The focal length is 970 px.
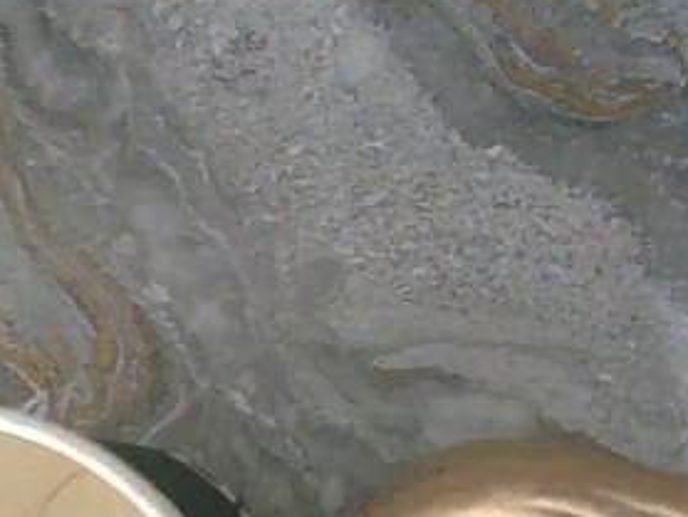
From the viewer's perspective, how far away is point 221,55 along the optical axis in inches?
9.73

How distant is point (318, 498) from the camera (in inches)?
9.06

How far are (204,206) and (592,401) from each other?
0.10 m

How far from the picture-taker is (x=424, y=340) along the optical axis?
234mm

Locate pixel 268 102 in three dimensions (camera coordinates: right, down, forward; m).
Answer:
(-0.019, -0.038, 0.244)

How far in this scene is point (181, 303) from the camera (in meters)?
0.24

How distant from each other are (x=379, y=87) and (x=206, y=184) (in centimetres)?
4.8

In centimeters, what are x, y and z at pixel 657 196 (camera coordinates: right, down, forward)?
(7.0, -1.3, 23.4)

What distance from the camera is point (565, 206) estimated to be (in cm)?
23.5

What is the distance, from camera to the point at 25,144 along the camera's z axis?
248 millimetres

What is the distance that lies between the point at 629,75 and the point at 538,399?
3.04 inches

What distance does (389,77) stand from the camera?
0.24m

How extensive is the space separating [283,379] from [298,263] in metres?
0.03

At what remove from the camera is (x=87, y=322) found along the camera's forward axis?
9.46 inches

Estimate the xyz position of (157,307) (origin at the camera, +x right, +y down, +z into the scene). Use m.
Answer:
(-0.047, 0.012, 0.239)

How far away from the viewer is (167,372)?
0.24 meters

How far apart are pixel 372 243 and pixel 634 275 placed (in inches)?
2.35

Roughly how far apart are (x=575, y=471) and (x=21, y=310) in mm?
147
